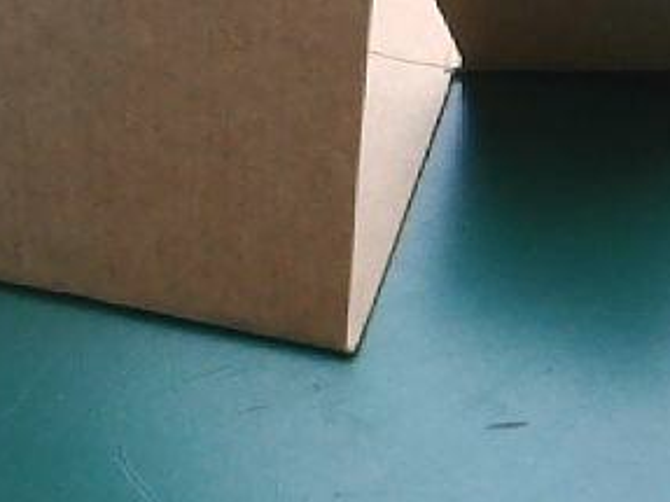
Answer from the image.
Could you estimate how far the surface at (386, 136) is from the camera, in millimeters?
The camera is 331 mm from the surface at (386, 136).

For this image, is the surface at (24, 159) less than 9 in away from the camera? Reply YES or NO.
NO

